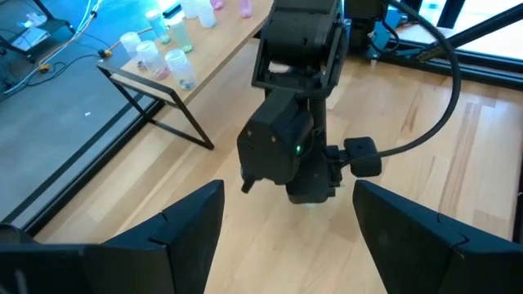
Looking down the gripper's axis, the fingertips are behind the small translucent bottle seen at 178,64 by 33.9 cm.
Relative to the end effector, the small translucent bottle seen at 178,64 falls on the left.
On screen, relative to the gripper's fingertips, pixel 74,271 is lower.
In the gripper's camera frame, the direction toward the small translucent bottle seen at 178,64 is up.
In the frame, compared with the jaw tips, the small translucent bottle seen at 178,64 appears higher.
